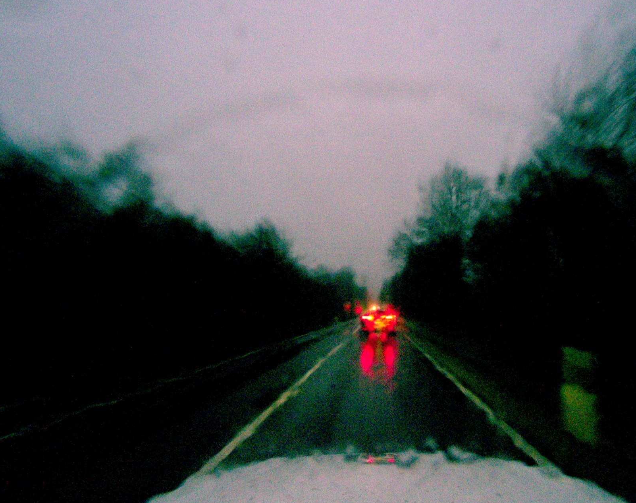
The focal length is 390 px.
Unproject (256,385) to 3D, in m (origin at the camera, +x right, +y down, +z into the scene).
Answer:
(-1.27, 2.73, 7.90)

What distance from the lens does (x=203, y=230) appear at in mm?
26412

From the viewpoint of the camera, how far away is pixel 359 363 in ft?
63.3

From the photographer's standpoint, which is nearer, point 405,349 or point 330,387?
point 330,387

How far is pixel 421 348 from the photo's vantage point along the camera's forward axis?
13860 millimetres

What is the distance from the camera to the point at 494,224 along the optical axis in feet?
81.6

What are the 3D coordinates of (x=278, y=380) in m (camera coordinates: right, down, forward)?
(-0.89, 2.83, 8.46)

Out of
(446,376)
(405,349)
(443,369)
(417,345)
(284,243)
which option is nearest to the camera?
(446,376)

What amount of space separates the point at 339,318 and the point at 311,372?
45.4 metres

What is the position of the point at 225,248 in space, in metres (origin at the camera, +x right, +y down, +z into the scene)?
(-7.98, -0.12, 35.84)

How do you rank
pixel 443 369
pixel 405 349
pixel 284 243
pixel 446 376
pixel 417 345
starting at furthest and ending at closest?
1. pixel 284 243
2. pixel 405 349
3. pixel 417 345
4. pixel 443 369
5. pixel 446 376

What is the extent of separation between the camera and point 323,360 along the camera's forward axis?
38.0 feet

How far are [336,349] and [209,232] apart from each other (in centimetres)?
1512

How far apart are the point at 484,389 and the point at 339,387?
2802 mm

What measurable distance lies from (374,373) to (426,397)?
1346 cm

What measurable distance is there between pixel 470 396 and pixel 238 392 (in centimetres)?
426

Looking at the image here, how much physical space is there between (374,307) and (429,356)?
8.30 m

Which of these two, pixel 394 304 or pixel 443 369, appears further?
pixel 394 304

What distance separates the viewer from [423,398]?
6.14m

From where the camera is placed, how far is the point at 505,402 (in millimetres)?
5655

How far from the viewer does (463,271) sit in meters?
41.3

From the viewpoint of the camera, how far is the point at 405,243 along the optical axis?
1619 inches

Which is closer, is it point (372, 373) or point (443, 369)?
point (443, 369)
